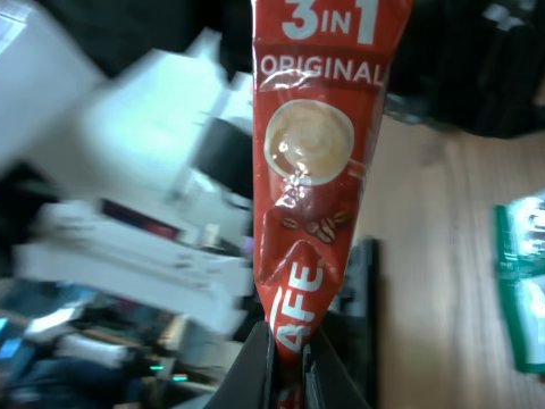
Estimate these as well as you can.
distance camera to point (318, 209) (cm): 8
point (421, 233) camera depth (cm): 42
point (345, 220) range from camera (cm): 8
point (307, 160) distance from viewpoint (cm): 8
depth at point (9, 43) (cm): 20
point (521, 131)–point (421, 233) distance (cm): 28
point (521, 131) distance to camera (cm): 15
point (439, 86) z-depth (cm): 16
